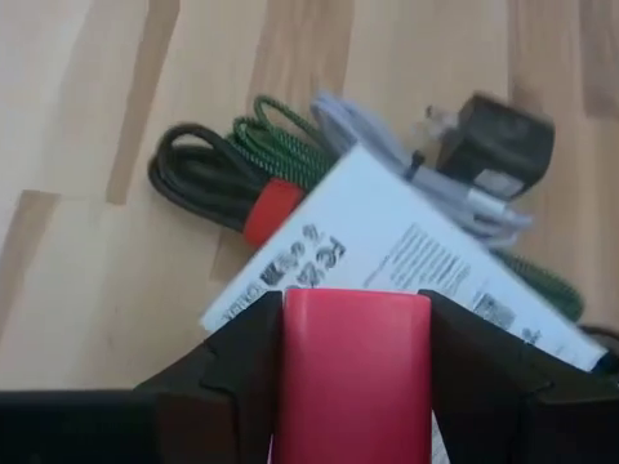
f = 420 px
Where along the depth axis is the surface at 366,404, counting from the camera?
82 millimeters
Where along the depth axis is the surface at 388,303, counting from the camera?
88 millimeters
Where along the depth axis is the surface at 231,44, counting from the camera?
214 millimeters
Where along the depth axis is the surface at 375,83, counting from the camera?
216 millimeters
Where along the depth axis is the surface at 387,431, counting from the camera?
81 millimeters
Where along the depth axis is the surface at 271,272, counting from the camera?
141 millimeters
